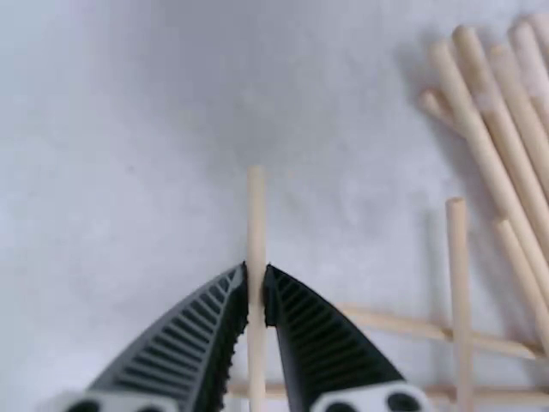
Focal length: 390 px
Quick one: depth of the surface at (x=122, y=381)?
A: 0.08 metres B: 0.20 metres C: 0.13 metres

A

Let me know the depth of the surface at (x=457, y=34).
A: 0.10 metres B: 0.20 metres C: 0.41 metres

A

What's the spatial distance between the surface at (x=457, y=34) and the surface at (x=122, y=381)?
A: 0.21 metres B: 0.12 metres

B

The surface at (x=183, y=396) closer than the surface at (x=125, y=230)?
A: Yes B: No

A

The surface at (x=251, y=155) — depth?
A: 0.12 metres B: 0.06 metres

A

